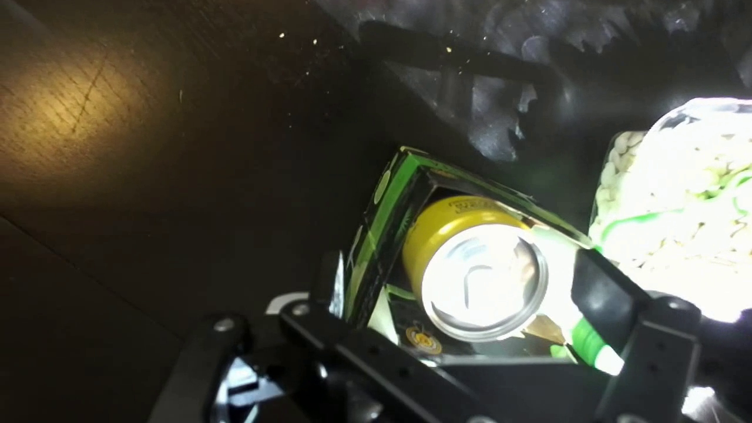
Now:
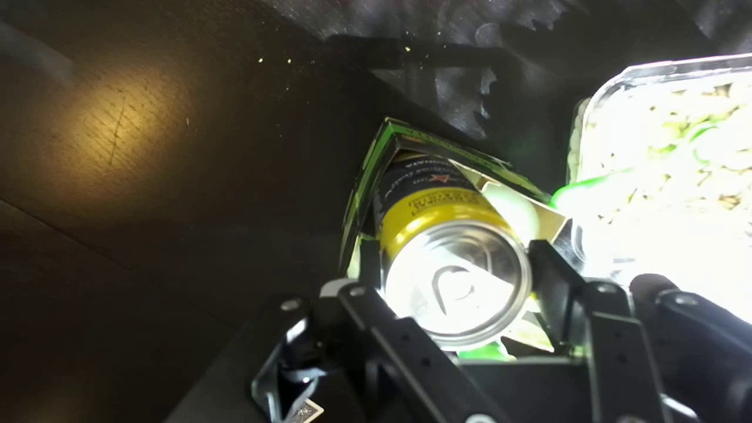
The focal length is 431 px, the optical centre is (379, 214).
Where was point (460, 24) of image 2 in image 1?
[508, 32]
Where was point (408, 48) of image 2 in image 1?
[449, 49]
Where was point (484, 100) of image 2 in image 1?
[521, 118]
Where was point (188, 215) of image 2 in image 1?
[161, 207]
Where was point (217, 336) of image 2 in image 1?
[172, 357]
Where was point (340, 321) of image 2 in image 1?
on the gripper
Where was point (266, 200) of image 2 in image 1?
[260, 199]
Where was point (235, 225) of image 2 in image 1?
[218, 225]
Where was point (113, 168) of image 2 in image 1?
[76, 137]
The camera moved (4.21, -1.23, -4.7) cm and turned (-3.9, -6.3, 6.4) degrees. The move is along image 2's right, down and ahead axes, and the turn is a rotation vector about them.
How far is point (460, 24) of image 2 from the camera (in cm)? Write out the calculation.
In image 1: (508, 32)
Lens distortion: small
Corrected for the turn = (508, 32) rotated by (3.9, 6.3, -6.4) degrees = (542, -29)
Shift in x = 542 - 460 = 82 px
Pixels from centre = 542 - 379 = 163 px
Depth = (focal length × move right - pixels from centre × move ahead) / shift = (431 × 4.21 - 163 × (-4.7)) / 82 = (1814.51 - (-766.1)) / 82 = 2580.61 / 82 = 31.5 cm
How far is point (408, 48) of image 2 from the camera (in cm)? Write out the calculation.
In image 1: (449, 49)
Lens distortion: small
Corrected for the turn = (449, 49) rotated by (3.9, 6.3, -6.4) degrees = (480, 0)
Shift in x = 480 - 408 = 72 px
Pixels from centre = 480 - 379 = 101 px
Depth = (focal length × move right - pixels from centre × move ahead) / shift = (431 × 4.21 - 101 × (-4.7)) / 72 = (1814.51 - (-474.7)) / 72 = 2289.21 / 72 = 31.8 cm
